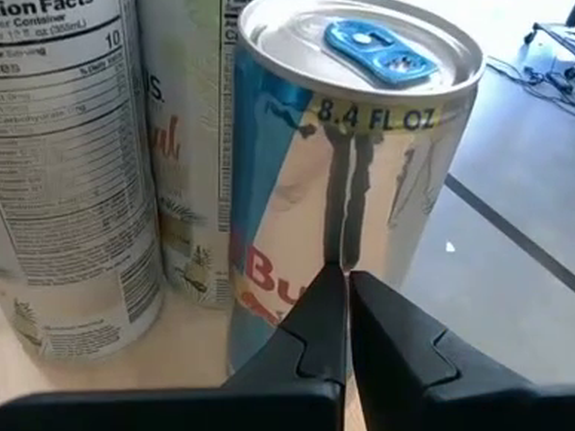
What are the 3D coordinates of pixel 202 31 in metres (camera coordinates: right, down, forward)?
(-0.021, -0.046, 0.121)

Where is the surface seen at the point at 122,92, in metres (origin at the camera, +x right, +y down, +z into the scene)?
(-0.042, -0.032, 0.125)

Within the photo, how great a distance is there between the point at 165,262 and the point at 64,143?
8.3cm

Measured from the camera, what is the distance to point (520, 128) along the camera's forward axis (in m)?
2.32

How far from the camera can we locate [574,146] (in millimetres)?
2251

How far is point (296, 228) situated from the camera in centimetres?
10.7

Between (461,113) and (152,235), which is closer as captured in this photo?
(461,113)

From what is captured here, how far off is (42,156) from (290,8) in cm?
6.9

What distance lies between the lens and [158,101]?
14.1cm

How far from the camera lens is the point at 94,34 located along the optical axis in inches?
4.29

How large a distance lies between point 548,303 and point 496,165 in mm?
751

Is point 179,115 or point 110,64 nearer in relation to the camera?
point 110,64

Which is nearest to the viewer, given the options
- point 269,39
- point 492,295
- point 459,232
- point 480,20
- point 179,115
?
point 269,39

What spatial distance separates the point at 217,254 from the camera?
17.9 cm

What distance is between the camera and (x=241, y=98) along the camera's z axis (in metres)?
0.10

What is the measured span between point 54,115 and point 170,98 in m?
0.03

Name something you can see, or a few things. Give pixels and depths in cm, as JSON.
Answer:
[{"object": "blue can", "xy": [339, 173], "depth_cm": 9.5}]

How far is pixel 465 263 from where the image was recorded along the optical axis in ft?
5.28
